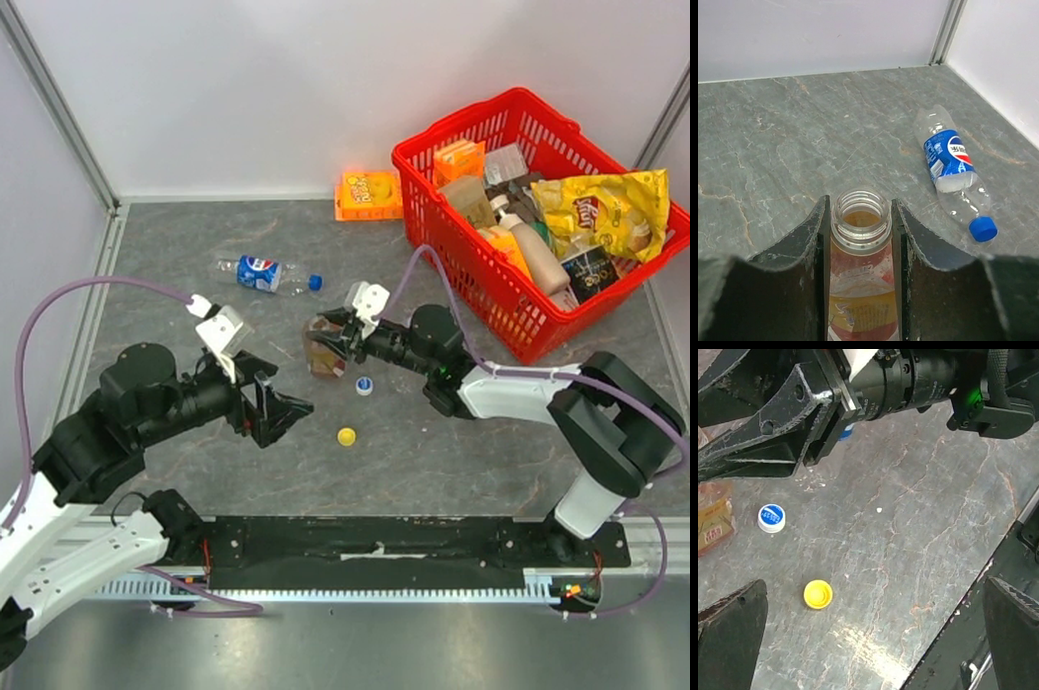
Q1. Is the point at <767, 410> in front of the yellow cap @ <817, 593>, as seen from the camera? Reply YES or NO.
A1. YES

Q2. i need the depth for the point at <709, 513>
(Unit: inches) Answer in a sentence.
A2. The distance between the lens and the point at <709, 513> is 12 inches.

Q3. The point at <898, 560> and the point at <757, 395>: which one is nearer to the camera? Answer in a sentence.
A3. Depth-wise, of the point at <898, 560> and the point at <757, 395>, the nearer is the point at <757, 395>.

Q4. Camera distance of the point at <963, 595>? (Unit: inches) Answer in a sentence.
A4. The picture puts the point at <963, 595> at a depth of 19 inches.

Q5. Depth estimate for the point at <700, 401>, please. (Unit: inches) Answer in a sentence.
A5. From where the picture was taken, the point at <700, 401> is about 9 inches away.

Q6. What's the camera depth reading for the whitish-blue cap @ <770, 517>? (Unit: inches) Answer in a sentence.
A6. From the viewpoint of this photo, the whitish-blue cap @ <770, 517> is 17 inches away.

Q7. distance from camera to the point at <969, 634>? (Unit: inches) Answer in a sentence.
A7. Looking through the camera, the point at <969, 634> is about 18 inches away.

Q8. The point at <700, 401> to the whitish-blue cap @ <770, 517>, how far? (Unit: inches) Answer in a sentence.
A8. The vector from the point at <700, 401> to the whitish-blue cap @ <770, 517> has a length of 8 inches.

